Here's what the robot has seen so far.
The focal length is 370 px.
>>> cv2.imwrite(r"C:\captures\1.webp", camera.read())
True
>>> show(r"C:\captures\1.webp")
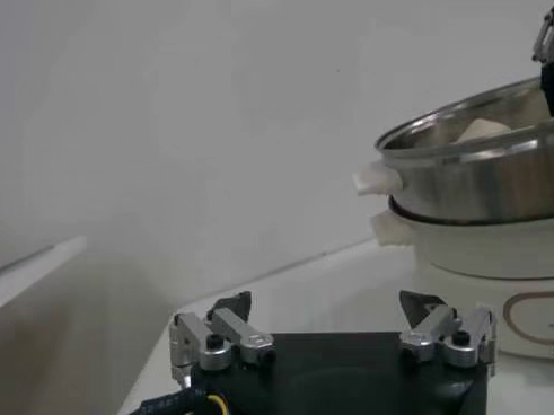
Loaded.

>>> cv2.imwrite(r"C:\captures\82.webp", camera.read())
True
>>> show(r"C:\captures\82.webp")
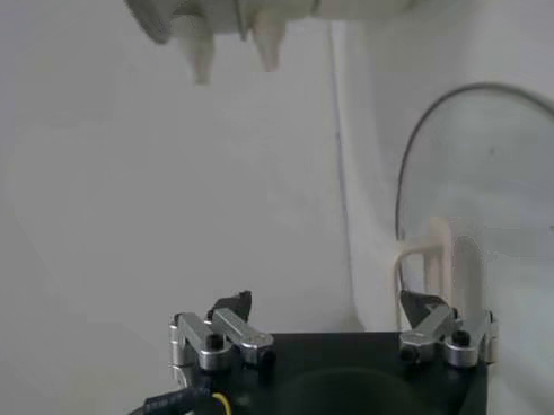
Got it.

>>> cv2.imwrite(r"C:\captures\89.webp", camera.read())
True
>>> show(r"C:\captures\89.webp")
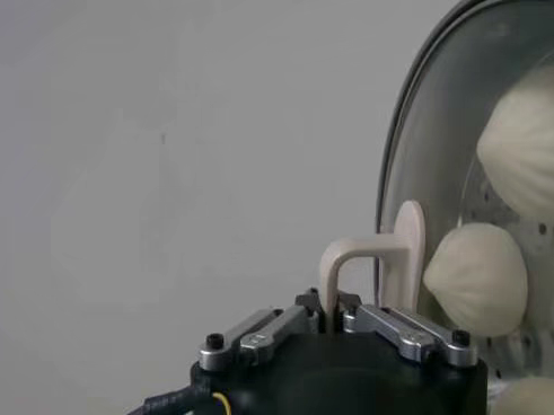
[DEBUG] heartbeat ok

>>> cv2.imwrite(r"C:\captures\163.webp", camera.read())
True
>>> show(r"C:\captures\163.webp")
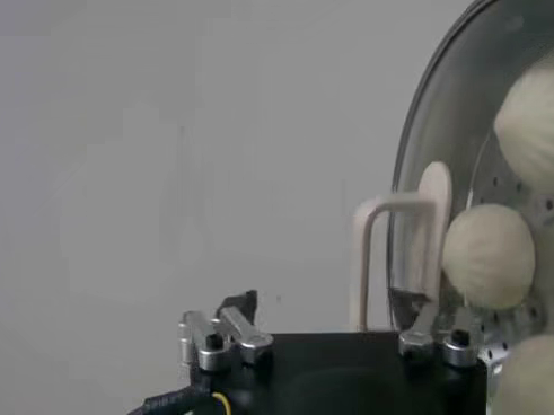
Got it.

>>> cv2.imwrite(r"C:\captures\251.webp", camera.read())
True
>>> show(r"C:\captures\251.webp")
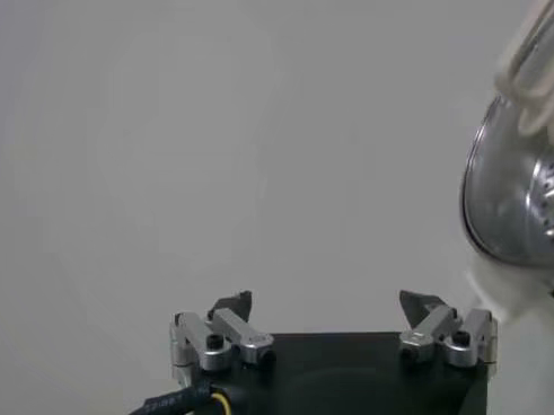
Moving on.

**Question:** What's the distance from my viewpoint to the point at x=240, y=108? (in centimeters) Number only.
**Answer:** 56.8

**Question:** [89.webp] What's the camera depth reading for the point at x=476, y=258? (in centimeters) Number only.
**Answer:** 22.9

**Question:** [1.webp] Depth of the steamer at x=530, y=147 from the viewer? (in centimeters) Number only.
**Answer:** 25.0

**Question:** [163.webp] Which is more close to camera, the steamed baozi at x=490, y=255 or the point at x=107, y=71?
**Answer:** steamed baozi at x=490, y=255

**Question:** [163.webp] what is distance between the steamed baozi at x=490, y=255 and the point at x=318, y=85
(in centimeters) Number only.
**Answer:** 32.7

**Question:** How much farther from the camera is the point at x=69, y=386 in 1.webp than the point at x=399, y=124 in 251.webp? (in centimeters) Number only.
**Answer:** 26.6

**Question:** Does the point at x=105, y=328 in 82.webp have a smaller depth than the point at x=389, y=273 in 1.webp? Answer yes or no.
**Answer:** no

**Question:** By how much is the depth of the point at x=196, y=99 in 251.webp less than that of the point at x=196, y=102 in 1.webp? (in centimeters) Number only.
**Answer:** 9.3

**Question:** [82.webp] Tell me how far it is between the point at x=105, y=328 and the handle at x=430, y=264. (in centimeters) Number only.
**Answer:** 56.5

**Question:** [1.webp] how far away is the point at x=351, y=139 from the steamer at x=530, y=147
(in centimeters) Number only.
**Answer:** 44.0

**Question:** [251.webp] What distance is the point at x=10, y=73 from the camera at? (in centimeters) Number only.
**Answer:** 61.0

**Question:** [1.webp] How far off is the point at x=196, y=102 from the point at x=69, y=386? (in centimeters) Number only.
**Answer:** 65.1

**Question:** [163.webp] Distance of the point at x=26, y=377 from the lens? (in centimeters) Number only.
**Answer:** 53.4

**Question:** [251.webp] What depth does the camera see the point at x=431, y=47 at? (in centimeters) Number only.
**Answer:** 51.5

